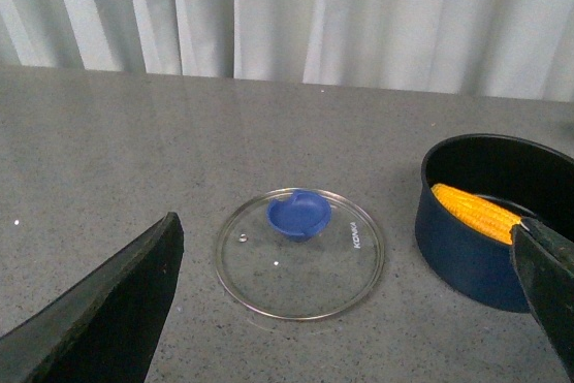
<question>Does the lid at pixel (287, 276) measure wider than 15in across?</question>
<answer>no</answer>
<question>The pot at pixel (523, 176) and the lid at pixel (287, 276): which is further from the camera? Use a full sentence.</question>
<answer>Of the pot at pixel (523, 176) and the lid at pixel (287, 276), the one with the larger depth is the pot.</answer>
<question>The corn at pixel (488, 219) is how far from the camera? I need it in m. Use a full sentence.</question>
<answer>The camera sees the corn at pixel (488, 219) at a depth of 0.356m.</answer>
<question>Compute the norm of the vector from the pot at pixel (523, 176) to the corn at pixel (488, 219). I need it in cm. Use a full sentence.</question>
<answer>Taking depth into account, the pot at pixel (523, 176) and the corn at pixel (488, 219) are 12.5cm apart.</answer>
